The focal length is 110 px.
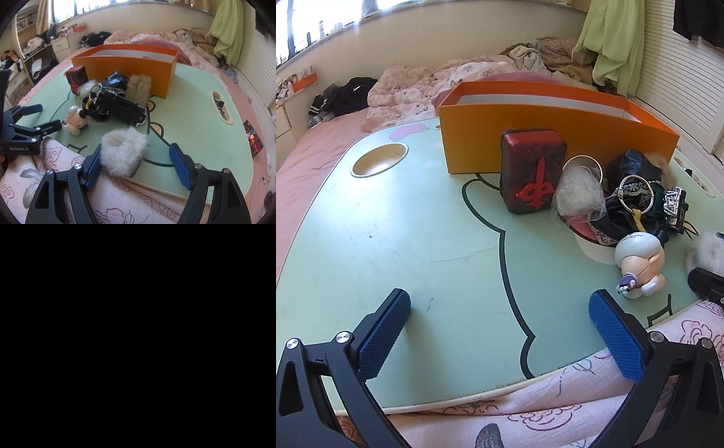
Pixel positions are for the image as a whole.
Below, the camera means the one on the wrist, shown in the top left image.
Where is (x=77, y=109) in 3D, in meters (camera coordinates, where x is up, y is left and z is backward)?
(0.009, 0.079, -0.126)

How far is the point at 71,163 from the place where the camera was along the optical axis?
8.6 centimetres

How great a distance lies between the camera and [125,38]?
2.822 ft

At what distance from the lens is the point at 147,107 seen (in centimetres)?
16.1

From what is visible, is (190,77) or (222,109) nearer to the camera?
(222,109)

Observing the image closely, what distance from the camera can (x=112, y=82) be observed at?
4.98 inches

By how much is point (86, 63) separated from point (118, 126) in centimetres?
15.2

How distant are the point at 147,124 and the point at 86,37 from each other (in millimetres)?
1534

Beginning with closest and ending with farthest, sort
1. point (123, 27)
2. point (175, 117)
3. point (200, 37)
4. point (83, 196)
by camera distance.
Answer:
point (83, 196)
point (175, 117)
point (200, 37)
point (123, 27)

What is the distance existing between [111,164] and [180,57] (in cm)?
39.5

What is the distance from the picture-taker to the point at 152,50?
0.229 m

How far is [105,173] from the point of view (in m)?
0.083

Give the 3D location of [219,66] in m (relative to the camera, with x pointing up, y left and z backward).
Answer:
(0.432, -0.721, -0.631)

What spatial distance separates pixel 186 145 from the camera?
0.117 meters

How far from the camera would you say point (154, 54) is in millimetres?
233

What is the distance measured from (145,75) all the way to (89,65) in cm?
11.7

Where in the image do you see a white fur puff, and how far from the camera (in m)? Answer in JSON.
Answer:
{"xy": [123, 151], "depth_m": 0.089}
